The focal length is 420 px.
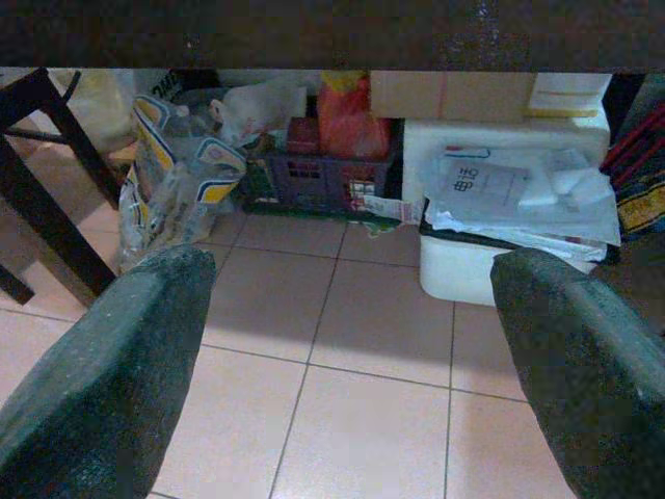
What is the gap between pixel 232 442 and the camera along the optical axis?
760mm

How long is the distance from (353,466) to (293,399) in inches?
6.37

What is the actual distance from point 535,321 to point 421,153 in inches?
32.67

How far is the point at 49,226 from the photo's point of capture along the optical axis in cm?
70.3

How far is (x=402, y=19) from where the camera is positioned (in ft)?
0.995

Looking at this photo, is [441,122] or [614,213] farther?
[441,122]

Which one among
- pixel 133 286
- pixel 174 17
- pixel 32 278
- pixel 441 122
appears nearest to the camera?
pixel 133 286

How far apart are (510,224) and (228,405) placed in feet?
2.005

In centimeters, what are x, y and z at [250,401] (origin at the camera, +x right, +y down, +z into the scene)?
(-15.8, 29.6, 80.6)

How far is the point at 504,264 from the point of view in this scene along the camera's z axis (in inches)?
3.77

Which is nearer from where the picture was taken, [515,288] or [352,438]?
[515,288]

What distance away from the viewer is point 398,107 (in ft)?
2.768

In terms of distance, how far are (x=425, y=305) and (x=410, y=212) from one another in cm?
23.5

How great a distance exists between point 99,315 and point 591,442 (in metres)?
0.082

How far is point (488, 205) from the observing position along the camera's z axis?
71.3cm

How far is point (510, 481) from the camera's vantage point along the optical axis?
674mm

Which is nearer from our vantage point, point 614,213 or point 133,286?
point 133,286

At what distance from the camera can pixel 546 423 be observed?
8.1 centimetres

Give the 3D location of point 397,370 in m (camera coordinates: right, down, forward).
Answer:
(0.124, 0.238, 0.814)

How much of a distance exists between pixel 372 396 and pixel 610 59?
2.143 ft

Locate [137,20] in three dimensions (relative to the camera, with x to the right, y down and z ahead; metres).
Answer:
(-0.165, -0.192, 0.352)

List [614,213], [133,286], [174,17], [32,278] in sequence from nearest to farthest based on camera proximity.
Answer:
[133,286]
[174,17]
[614,213]
[32,278]

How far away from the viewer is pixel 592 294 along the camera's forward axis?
72mm
